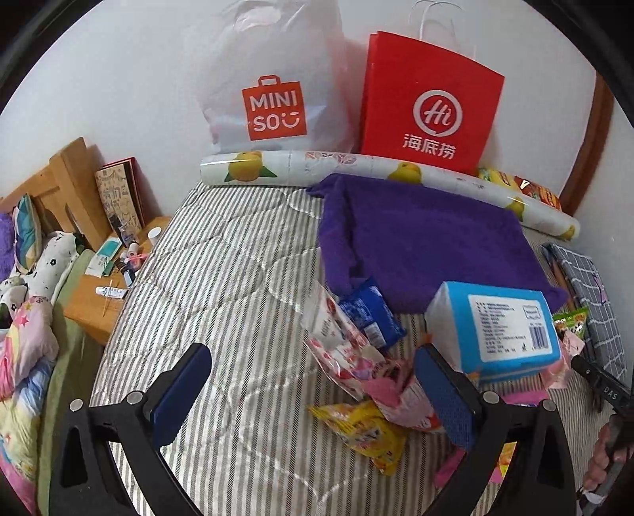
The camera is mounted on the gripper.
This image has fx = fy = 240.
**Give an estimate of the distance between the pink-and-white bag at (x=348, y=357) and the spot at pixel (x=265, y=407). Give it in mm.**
94 millimeters

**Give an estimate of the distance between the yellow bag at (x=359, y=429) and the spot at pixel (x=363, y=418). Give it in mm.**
8 millimeters

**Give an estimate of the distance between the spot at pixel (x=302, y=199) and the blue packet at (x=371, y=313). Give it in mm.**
232 millimeters

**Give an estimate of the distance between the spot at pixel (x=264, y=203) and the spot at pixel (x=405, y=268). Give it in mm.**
223 millimeters

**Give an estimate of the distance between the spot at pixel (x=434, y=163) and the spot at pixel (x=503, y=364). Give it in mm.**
346 millimeters

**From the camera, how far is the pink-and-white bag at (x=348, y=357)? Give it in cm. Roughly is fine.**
15 centimeters

